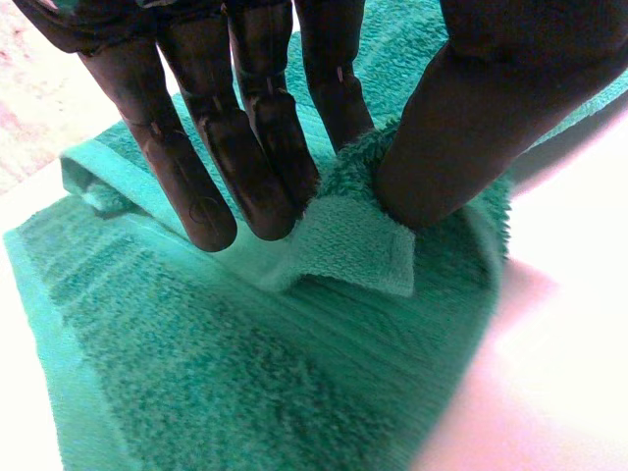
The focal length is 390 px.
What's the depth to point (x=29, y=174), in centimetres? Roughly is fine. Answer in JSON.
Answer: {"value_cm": 60}
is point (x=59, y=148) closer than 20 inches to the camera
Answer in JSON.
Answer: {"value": false}
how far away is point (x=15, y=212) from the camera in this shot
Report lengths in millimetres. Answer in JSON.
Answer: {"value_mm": 418}
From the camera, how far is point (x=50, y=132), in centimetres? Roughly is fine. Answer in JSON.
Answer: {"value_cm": 61}
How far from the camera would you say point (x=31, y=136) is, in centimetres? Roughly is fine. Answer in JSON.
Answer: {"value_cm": 60}
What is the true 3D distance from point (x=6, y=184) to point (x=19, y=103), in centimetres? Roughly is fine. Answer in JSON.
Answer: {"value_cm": 13}
